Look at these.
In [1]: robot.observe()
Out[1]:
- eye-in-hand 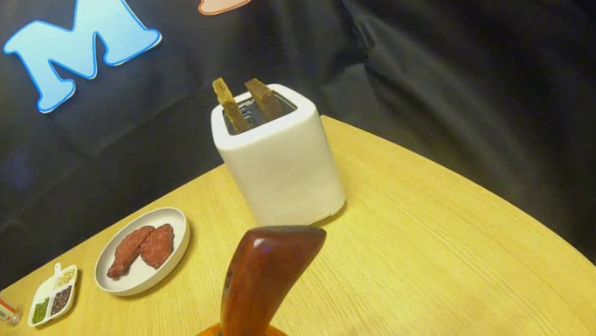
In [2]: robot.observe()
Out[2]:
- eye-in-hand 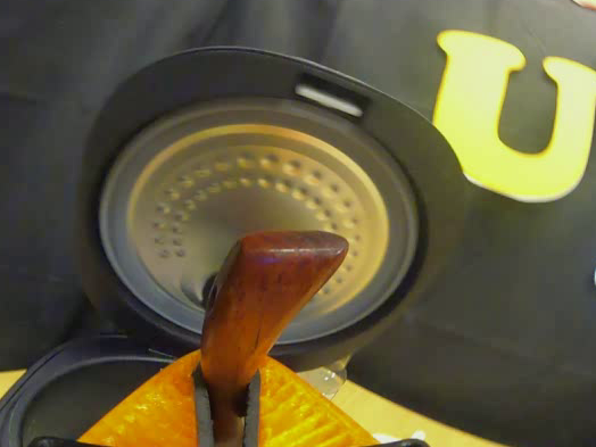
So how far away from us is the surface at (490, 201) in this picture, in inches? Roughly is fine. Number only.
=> 23
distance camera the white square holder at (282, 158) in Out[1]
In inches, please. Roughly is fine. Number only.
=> 12
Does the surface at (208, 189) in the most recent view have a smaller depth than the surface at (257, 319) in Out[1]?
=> No.
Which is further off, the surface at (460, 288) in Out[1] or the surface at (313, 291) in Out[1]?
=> surface at (313, 291) in Out[1]
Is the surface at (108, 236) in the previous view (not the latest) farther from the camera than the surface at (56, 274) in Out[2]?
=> No.
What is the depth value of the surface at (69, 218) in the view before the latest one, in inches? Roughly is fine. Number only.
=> 22
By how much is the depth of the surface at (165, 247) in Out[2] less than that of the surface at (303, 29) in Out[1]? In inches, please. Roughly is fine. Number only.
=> 21
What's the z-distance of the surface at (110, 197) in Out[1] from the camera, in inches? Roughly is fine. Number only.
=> 24
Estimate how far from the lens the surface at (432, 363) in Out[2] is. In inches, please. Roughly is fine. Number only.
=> 24
